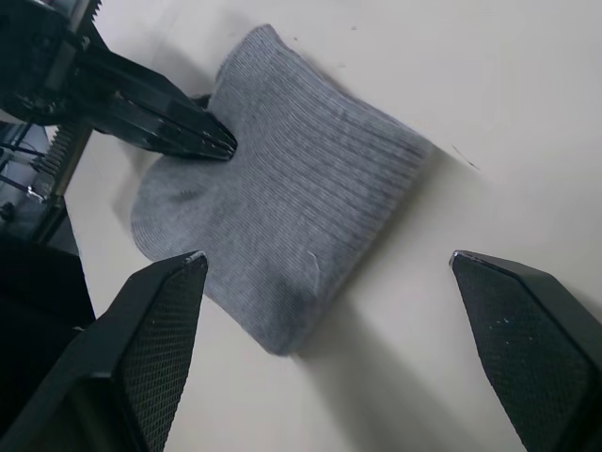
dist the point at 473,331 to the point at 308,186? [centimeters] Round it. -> The distance is about 6 cm.
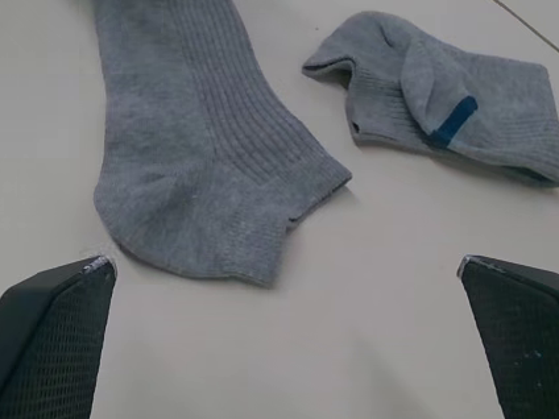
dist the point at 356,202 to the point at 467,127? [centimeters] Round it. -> The distance is about 7 cm.
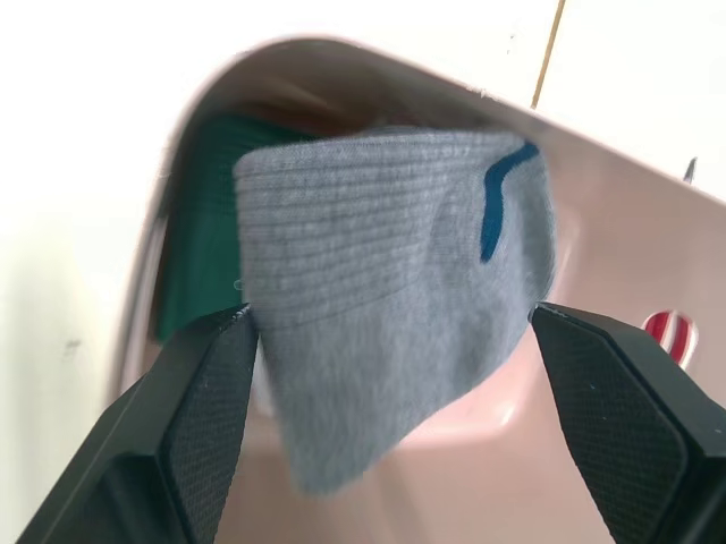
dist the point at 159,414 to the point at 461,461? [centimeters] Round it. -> The distance is about 20 cm.
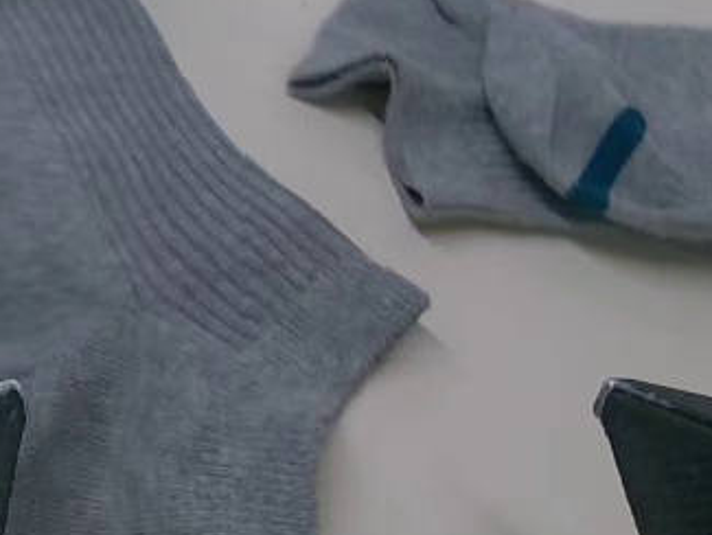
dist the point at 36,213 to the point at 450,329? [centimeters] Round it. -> The distance is about 8 cm.
